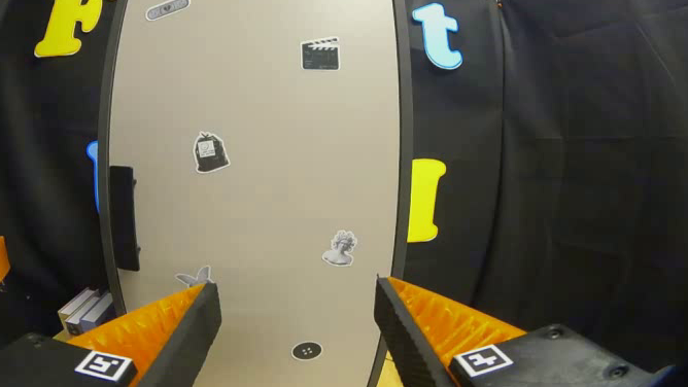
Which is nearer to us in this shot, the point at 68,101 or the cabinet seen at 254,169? the cabinet seen at 254,169
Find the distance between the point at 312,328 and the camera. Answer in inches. 15.4 inches
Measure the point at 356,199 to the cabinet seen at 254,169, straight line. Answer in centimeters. 11.8 centimeters
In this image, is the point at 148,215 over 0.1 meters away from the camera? yes
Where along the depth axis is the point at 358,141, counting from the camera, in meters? 0.358 meters
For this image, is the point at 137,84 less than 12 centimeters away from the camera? no
